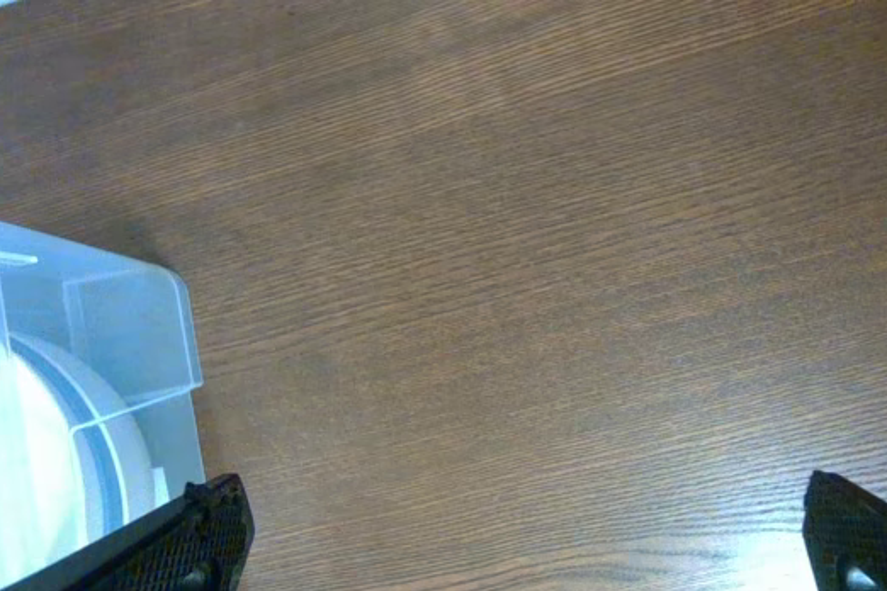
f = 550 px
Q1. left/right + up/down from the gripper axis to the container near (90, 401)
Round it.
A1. It's 21cm to the left and 9cm down.

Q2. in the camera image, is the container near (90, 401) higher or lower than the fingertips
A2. The container near (90, 401) is higher in the camera image.

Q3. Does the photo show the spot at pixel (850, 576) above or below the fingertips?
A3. The spot at pixel (850, 576) appears below the fingertips in the photo.

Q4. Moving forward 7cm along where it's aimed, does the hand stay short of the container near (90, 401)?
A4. yes

